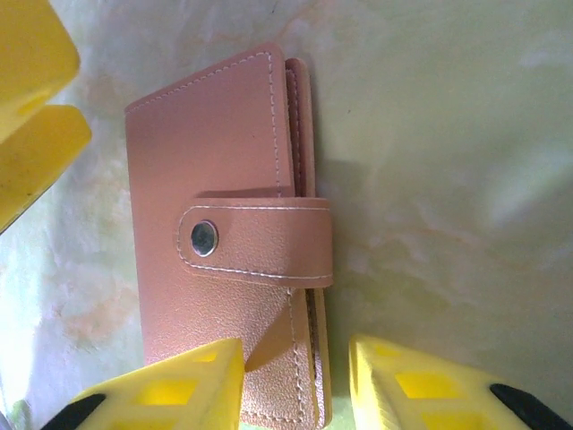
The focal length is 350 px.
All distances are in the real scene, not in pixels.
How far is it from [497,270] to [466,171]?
0.02 meters

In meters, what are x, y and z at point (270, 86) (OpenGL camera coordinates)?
(-0.005, 0.034, -0.091)

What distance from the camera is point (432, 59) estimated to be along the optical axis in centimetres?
8.1

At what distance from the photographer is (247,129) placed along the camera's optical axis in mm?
94

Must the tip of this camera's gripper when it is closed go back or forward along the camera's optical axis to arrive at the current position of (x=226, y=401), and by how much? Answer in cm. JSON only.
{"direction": "back", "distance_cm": 2.1}

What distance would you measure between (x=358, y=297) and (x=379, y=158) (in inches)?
1.47

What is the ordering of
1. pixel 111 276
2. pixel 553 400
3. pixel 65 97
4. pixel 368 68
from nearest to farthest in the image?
pixel 553 400, pixel 368 68, pixel 111 276, pixel 65 97

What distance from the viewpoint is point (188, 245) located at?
102mm

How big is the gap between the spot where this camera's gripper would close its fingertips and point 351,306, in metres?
0.02

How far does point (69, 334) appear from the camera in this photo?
20.3cm

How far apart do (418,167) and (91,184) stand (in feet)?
0.54

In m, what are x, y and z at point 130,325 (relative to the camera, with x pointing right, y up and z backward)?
(-0.075, -0.052, -0.163)

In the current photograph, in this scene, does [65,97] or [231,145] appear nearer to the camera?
[231,145]

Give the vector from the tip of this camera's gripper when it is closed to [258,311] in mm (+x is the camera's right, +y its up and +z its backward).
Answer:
(-10, 11, -1)

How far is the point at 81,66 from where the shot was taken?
184 mm

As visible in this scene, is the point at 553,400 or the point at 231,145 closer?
the point at 553,400

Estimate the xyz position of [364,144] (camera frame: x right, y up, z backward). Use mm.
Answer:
(20, 19, -92)

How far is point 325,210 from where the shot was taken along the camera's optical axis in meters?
0.09

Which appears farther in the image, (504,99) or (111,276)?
(111,276)

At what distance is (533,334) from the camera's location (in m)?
0.07

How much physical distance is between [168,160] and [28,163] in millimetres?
69

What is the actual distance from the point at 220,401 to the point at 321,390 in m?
0.04

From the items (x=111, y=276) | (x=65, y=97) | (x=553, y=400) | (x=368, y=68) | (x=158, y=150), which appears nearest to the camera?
(x=553, y=400)

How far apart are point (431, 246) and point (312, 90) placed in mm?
54

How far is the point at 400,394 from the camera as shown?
6.2 centimetres

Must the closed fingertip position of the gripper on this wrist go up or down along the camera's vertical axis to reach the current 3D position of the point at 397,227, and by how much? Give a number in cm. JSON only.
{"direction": "up", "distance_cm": 3.3}

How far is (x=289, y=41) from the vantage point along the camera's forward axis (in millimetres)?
105
